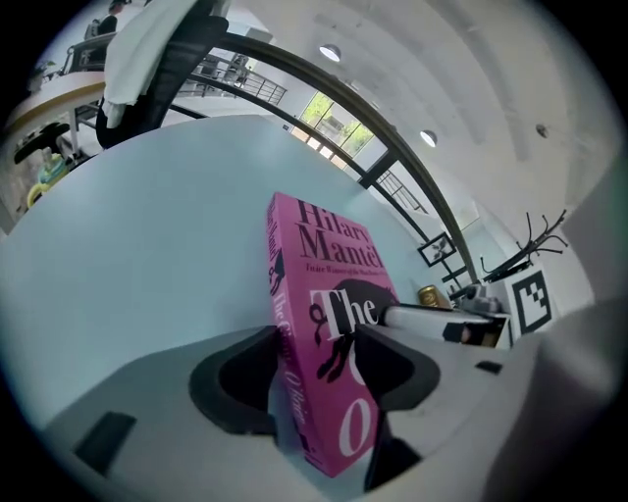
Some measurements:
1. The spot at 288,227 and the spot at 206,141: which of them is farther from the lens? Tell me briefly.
The spot at 206,141 lies farther out.
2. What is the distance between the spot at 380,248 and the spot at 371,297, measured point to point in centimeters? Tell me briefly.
Approximately 21.0 cm.
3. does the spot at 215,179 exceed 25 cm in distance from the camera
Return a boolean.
false
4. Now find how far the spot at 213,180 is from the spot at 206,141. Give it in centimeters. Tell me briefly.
approx 11.1 cm
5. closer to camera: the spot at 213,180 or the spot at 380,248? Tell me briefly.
The spot at 213,180 is in front.
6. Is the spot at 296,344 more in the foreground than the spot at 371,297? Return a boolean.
true
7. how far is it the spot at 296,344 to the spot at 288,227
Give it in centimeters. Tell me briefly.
My estimate is 8.9 cm.
